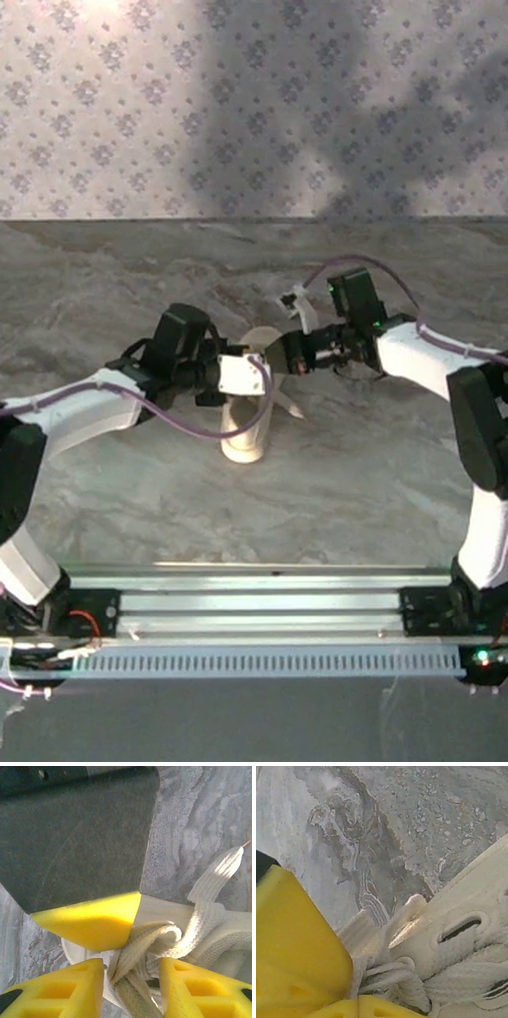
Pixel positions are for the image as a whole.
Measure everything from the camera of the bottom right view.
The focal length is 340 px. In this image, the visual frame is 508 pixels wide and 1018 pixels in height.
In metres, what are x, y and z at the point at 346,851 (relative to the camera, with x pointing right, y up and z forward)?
(-0.030, 0.034, 0.287)

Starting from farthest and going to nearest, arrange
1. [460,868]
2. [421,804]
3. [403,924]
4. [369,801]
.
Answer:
[369,801], [421,804], [460,868], [403,924]

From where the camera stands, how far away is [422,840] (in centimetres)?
23.4

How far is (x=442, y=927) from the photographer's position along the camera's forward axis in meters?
0.136

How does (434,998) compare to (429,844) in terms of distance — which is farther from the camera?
(429,844)

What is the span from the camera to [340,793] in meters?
0.312

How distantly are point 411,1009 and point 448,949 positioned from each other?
0.025 meters

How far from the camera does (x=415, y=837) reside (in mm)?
239

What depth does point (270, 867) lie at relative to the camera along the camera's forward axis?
3.76 inches

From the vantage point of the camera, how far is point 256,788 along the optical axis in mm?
452

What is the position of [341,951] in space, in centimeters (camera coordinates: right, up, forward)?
(-1.2, -1.8, 10.1)

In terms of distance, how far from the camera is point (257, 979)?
0.082m

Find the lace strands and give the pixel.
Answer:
(466, 981)

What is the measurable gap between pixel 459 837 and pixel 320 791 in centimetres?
17.9

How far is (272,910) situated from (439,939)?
69mm

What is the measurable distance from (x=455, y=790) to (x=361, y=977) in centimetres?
15.6

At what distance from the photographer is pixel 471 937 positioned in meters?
0.123
